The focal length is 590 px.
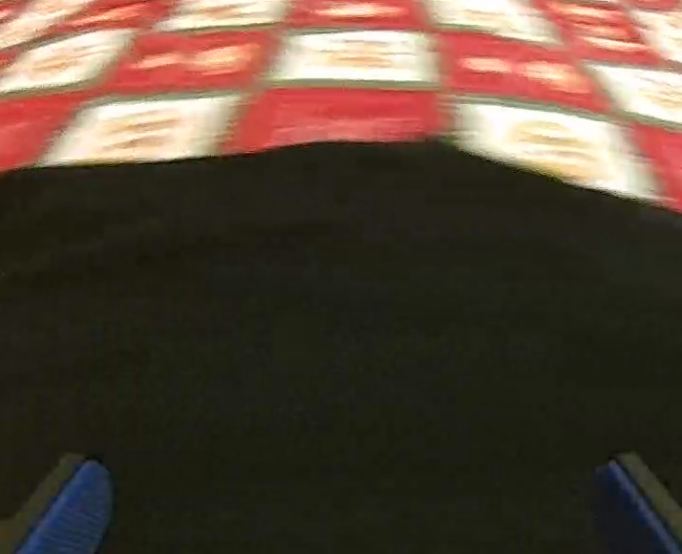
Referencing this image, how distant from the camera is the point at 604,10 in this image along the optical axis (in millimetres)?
429

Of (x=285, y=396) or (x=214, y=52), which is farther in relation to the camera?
(x=214, y=52)

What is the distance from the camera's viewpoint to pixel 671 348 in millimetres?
160

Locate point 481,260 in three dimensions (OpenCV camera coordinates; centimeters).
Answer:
(4.4, -0.5, 18.1)

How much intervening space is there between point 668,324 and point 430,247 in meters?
0.08

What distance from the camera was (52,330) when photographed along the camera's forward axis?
169mm

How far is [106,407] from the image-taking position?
0.15m

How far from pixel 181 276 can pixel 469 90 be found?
18.6 cm

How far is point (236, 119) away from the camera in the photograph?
0.27 m

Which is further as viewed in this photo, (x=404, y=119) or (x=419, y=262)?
(x=404, y=119)

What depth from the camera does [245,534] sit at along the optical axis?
0.13 metres

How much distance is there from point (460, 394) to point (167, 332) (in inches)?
3.40

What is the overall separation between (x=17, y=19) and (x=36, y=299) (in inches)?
16.16

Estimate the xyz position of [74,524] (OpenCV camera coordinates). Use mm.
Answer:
(-48, 45, 91)

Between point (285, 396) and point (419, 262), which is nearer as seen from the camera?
point (285, 396)

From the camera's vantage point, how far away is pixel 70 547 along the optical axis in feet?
0.29

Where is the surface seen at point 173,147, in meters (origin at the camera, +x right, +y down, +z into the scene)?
(-0.075, -0.058, 0.250)

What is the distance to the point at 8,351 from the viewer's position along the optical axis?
0.16m

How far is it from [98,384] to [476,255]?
12.2 cm

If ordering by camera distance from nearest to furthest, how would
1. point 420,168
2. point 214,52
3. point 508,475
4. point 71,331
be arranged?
1. point 508,475
2. point 71,331
3. point 420,168
4. point 214,52

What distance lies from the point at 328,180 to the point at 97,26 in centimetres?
30.5

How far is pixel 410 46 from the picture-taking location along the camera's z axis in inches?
13.02

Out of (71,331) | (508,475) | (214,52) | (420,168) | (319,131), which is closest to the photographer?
(508,475)
